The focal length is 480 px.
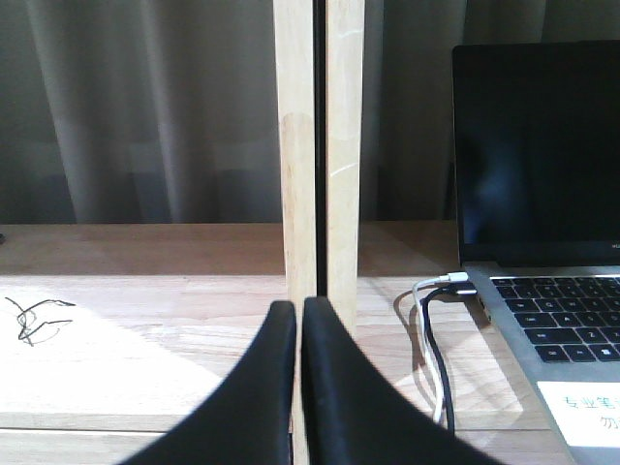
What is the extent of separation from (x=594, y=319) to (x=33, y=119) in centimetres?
67.6

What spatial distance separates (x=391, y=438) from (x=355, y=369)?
0.067 feet

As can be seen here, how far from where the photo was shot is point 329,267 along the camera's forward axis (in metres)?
0.28

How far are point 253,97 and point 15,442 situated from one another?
444 mm

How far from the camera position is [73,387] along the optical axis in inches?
13.82

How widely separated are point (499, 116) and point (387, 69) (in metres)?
0.17

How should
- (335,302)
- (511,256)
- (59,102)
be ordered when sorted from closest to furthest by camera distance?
(335,302) < (511,256) < (59,102)

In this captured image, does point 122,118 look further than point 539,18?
Yes

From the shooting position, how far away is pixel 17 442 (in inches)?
13.38

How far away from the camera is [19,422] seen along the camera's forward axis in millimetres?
335

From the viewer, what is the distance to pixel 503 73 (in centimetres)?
47.8

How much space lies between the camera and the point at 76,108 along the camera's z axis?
61.8cm

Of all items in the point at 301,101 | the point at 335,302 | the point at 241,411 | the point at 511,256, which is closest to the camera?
the point at 241,411

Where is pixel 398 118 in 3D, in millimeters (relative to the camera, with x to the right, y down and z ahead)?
(131, -121, 619)

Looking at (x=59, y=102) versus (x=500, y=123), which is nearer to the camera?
(x=500, y=123)

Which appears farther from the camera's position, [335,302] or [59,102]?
[59,102]

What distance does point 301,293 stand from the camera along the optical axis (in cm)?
28.5

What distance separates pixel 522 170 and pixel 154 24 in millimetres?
445

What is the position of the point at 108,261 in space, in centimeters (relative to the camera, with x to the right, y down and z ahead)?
(-20.4, 5.3, 52.3)

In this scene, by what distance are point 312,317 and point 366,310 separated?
1.100ft

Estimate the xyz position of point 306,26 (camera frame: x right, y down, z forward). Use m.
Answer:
(0.005, -0.088, 0.227)

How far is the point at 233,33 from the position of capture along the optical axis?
0.59 meters

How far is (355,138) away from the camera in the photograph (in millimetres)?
250
